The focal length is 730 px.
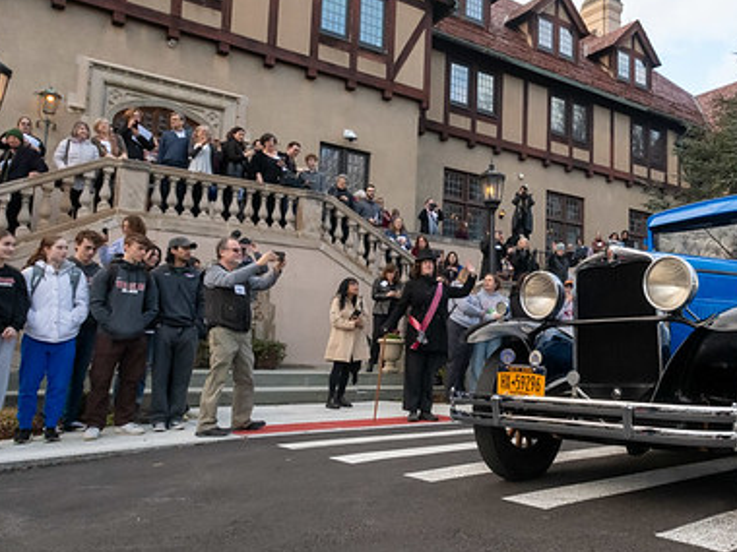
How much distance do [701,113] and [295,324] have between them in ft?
71.0

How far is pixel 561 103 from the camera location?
2310 cm

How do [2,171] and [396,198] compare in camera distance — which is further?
[396,198]

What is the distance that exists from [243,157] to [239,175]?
428 millimetres

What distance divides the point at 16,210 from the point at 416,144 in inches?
373

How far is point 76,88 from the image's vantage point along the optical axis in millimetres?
15371

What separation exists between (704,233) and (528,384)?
2.30 m

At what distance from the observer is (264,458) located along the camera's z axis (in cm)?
654

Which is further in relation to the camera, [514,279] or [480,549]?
[514,279]

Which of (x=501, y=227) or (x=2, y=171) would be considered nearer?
(x=2, y=171)

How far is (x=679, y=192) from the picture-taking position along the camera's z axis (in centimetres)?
2351

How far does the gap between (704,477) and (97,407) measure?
5885mm

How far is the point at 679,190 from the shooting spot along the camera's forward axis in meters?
23.8

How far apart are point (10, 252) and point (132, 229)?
1.07 m

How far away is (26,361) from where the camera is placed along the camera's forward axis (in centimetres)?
760

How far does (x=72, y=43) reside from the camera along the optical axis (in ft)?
50.5

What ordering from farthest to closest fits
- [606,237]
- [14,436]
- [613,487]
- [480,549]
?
[606,237]
[14,436]
[613,487]
[480,549]

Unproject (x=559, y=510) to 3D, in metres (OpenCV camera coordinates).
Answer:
(1.15, 1.41, 4.22)

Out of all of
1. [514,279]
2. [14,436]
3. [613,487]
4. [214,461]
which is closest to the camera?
[613,487]

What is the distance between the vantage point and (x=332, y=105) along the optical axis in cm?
1788

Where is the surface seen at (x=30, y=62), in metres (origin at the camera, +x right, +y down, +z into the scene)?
(-5.98, -3.90, 14.97)

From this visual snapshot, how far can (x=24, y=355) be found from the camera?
762 centimetres

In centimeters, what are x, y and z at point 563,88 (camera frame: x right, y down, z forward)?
(635, -610, 2298)
